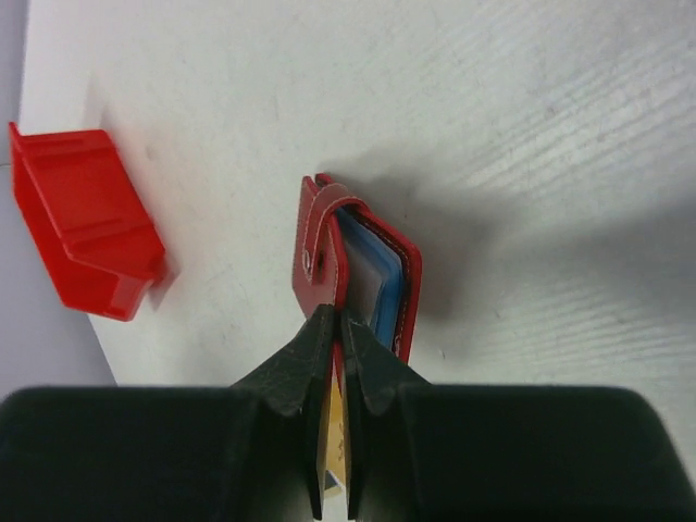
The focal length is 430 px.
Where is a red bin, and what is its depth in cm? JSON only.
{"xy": [100, 247], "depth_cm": 37.0}
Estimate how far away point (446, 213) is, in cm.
18.3
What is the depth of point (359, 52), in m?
0.191
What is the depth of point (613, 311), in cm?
14.7
